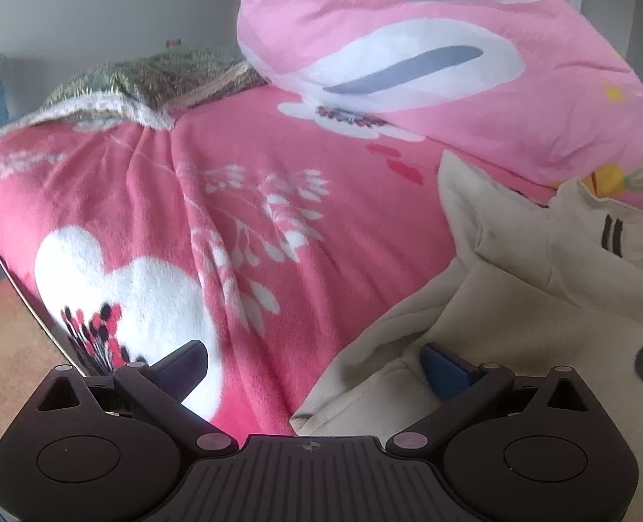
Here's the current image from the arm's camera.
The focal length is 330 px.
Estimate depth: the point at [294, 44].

Approximately 18.0 in.

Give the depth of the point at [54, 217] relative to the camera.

Approximately 7.8 in.

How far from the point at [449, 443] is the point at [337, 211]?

Approximately 8.3 in.

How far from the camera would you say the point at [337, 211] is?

Approximately 10.0 in.

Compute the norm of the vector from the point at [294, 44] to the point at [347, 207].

Approximately 14.6 in.

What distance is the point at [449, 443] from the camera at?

Approximately 2.3 in.

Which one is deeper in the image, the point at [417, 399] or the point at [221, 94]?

The point at [221, 94].

